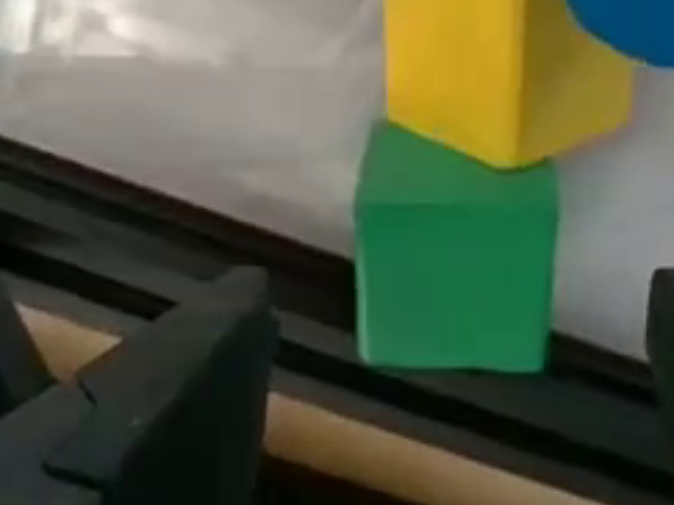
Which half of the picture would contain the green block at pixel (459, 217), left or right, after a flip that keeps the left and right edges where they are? Right
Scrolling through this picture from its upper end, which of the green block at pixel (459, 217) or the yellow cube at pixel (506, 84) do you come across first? The yellow cube
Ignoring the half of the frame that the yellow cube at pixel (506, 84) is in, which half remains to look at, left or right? Left
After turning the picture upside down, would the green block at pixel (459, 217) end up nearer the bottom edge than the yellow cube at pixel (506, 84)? No
